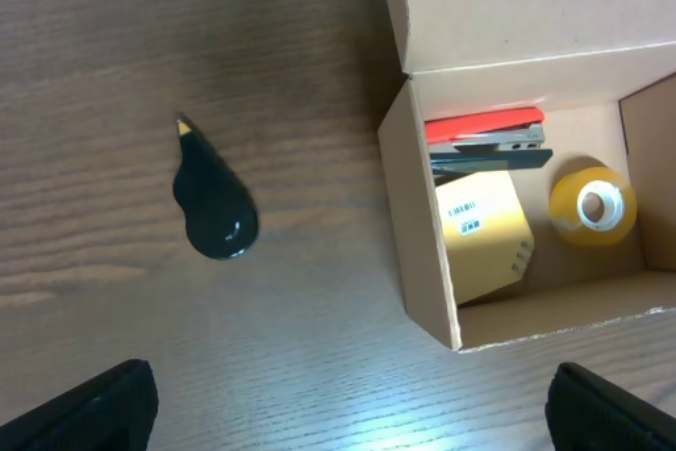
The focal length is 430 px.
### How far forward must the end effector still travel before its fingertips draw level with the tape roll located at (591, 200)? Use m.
0.212

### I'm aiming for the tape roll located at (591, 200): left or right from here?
right

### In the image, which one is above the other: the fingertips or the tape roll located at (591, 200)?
The tape roll located at (591, 200)

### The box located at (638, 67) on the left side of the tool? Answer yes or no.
No

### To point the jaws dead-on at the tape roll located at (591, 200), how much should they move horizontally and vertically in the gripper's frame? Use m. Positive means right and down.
0.173, 0.039

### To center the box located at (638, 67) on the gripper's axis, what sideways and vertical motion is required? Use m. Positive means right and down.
0.172, -0.051

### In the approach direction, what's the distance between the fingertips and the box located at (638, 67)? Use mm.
197

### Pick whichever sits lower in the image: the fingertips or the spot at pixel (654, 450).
The spot at pixel (654, 450)

